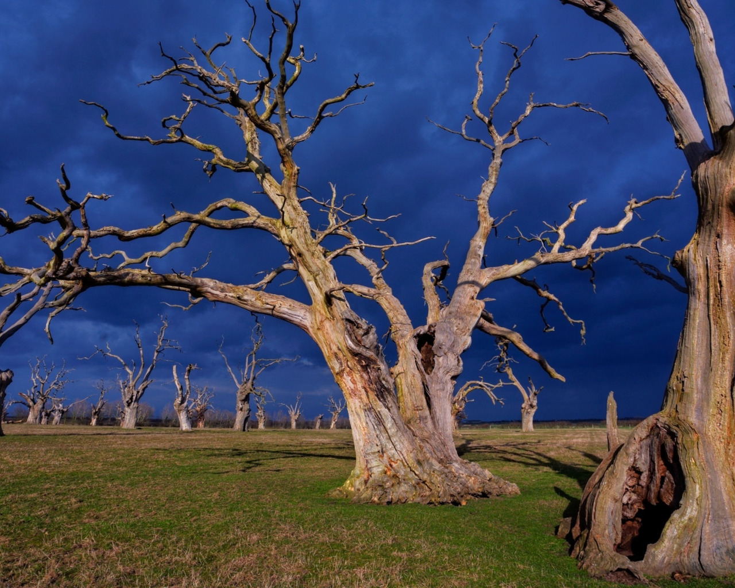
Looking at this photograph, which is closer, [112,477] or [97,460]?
[112,477]

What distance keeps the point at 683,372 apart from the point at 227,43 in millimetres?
12728

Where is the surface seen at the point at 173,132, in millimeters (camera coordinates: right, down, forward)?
(-5530, -4583, 13031)

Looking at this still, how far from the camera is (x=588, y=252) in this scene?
14766mm

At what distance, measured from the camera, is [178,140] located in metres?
13.1

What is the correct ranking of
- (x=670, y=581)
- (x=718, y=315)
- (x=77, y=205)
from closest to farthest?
1. (x=670, y=581)
2. (x=718, y=315)
3. (x=77, y=205)

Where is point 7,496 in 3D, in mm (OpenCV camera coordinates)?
(-6959, 3915, 8859)

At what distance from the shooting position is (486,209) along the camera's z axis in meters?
14.6

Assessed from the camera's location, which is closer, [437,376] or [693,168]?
[693,168]

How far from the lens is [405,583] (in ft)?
16.5

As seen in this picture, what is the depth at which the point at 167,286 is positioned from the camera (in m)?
11.6

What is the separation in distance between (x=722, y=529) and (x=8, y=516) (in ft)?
33.7

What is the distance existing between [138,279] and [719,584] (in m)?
12.0

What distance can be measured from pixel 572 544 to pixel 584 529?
1.65 ft

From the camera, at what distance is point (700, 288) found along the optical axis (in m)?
6.71

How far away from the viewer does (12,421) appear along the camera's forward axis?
189 feet

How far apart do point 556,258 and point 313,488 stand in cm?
1008

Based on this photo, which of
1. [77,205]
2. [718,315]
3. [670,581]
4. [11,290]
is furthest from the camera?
[11,290]

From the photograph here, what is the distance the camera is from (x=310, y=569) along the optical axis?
5.39 metres

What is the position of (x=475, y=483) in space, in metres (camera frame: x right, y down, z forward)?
(2.57, 4.52, 10.94)

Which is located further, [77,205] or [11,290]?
[11,290]

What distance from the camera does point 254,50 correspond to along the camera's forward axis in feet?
35.6

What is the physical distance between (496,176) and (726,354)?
9765 mm
